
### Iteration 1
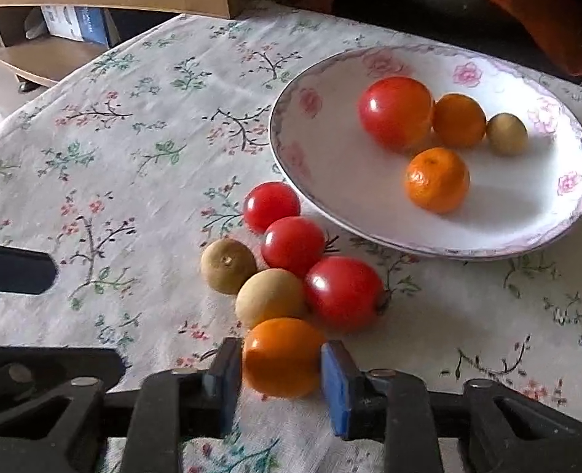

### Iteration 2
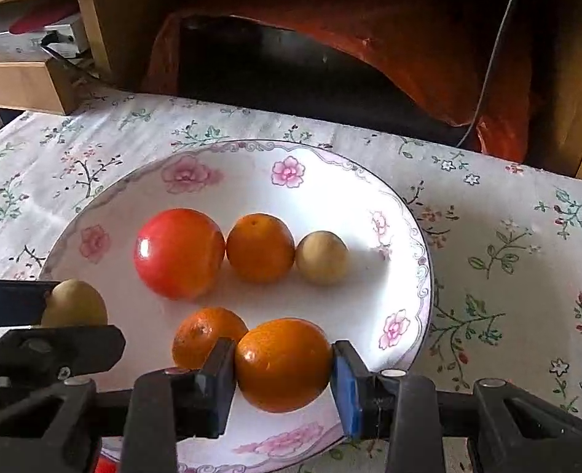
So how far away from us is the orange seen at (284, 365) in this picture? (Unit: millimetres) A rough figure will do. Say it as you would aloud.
One hundred twenty-nine millimetres.

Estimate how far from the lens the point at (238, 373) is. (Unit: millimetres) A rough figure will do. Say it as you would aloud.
One hundred thirty-two millimetres.

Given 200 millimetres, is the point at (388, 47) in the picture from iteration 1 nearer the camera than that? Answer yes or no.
No.

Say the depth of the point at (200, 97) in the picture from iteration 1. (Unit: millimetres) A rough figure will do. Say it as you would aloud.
Three hundred eighteen millimetres.

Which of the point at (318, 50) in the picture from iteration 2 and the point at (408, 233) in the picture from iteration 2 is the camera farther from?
The point at (318, 50) in the picture from iteration 2.

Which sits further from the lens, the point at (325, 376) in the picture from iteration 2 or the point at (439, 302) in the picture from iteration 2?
The point at (439, 302) in the picture from iteration 2.

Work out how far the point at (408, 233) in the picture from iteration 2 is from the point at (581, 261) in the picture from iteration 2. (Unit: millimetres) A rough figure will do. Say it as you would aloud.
One hundred seven millimetres.

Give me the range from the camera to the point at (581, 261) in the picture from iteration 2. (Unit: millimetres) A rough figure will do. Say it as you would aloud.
Two hundred fourteen millimetres.

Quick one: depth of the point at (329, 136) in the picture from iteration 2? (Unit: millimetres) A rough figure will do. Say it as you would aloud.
Three hundred seven millimetres.

